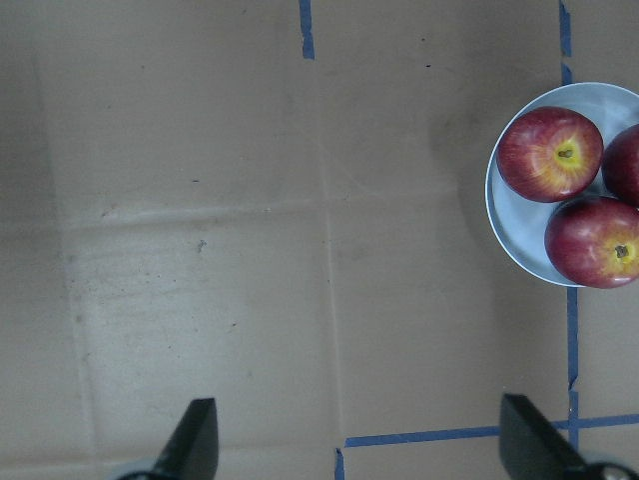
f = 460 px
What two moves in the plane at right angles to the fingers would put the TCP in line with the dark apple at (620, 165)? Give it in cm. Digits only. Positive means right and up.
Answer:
(23.6, 9.9)
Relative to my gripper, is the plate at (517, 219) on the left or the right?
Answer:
right
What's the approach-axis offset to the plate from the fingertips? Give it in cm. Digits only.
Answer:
26.7
